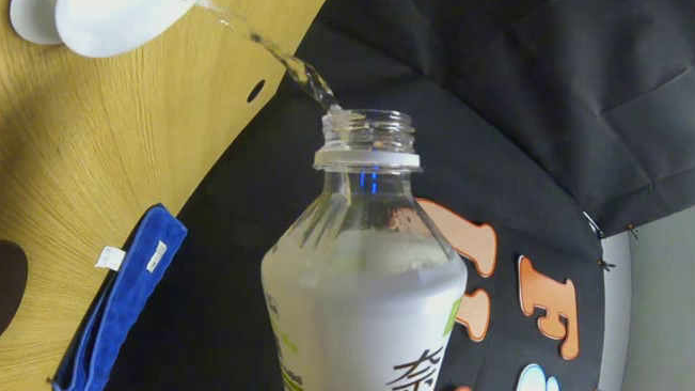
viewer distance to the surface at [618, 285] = 50.0 in
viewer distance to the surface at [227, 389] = 17.0 in
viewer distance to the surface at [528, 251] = 36.4 in
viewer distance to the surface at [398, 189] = 3.5 in
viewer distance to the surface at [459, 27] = 29.1 in
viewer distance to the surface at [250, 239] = 23.4 in
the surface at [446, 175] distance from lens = 34.2 in
